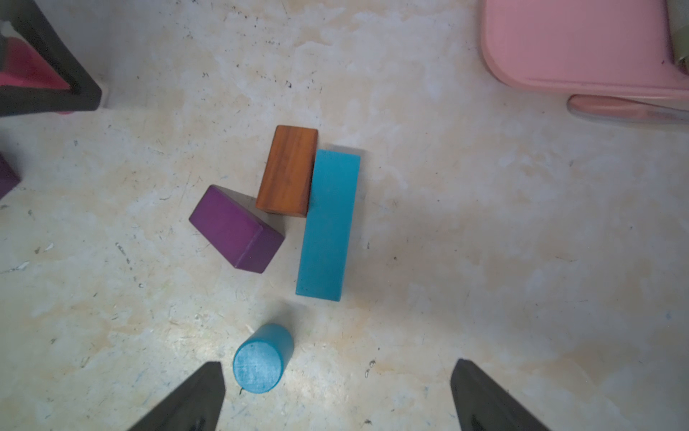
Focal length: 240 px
[request] Turned upside down, would this picture show the purple wedge on the gripper's left?
[reply] no
[request] Viewing the camera frame through a mirror by mistake, on which side of the gripper would the blue cylinder at pixel (263, 358) seem to be, left or right?
[reply] right
